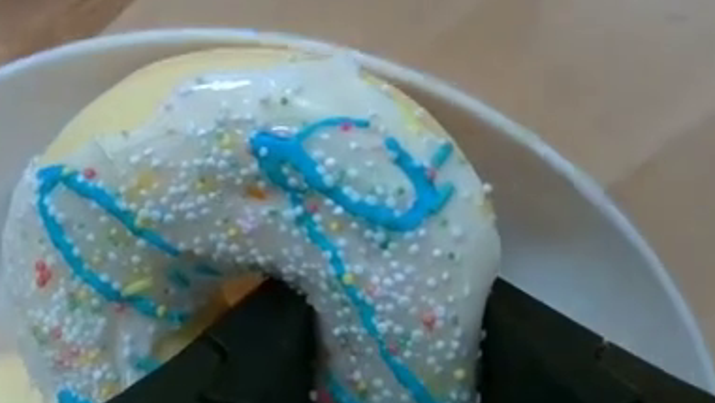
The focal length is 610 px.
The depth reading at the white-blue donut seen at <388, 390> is 0.085m.
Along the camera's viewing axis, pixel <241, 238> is 0.083m out.
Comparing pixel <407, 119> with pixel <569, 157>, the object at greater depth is pixel <569, 157>.
